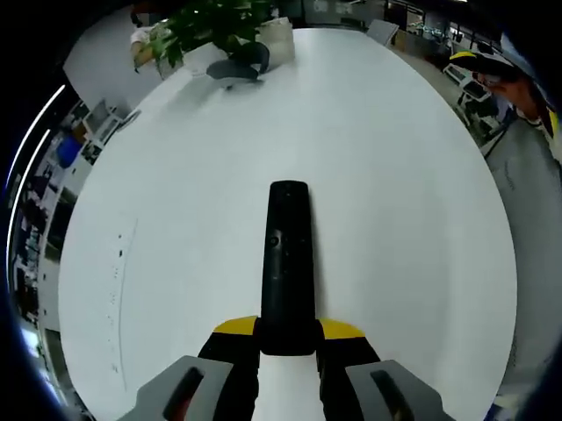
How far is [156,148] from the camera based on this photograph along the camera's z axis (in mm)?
277

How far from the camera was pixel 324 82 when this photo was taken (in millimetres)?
281

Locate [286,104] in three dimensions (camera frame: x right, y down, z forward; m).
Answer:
(-0.006, -0.196, 0.258)

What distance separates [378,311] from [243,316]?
122 millimetres

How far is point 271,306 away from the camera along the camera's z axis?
0.382ft

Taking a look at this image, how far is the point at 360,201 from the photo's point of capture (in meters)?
0.179

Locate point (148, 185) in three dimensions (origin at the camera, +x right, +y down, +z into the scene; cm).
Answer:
(-23.5, -6.5, 23.9)

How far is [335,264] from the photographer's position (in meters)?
0.160

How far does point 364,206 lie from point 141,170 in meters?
0.379

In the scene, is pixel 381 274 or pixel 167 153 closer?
pixel 381 274

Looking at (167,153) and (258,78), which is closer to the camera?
(167,153)

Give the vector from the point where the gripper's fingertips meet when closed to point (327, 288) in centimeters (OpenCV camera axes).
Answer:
(3.5, 0.5, 2.9)

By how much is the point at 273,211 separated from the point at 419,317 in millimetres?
169

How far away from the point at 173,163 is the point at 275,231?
229 mm

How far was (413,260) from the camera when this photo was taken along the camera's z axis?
149mm

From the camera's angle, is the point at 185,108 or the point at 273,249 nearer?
the point at 273,249

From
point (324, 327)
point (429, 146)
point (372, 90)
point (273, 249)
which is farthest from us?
point (372, 90)

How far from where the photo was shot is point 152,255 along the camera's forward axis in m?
0.189

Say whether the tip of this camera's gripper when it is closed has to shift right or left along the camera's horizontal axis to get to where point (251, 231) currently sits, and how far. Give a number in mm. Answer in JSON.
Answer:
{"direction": "left", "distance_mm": 36}

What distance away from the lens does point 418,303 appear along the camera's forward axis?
0.133m

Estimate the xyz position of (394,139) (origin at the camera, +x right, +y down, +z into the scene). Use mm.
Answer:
(143, -117, 205)

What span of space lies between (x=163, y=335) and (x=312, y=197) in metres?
0.233

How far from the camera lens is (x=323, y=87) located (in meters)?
0.272

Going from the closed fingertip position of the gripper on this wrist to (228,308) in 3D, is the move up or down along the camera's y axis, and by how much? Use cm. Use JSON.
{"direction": "down", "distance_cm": 2.9}

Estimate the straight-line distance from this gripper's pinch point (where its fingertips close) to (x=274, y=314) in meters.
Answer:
0.016

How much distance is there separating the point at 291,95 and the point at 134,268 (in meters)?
0.372

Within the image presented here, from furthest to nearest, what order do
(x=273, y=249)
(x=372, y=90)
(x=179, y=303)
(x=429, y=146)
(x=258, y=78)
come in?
(x=258, y=78) > (x=372, y=90) > (x=429, y=146) > (x=179, y=303) > (x=273, y=249)
